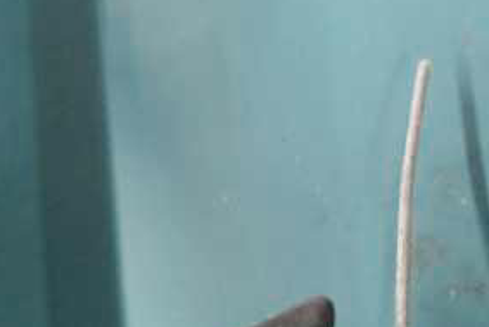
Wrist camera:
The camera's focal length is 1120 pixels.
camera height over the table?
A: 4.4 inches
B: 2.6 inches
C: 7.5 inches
C
